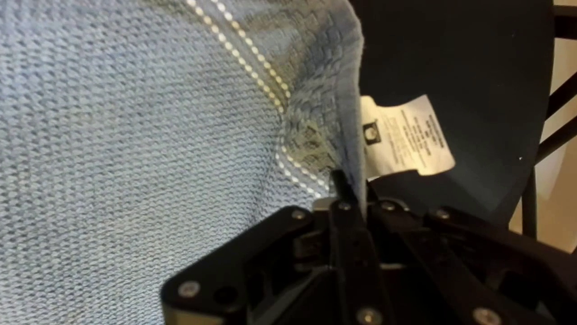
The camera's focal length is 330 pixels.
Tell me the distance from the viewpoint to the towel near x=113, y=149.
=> About 172 mm from the camera.
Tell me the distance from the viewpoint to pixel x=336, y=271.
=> About 86 mm from the camera.
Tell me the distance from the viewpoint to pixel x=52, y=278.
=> About 192 mm from the camera.
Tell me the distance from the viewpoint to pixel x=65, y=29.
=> About 137 mm from the camera.
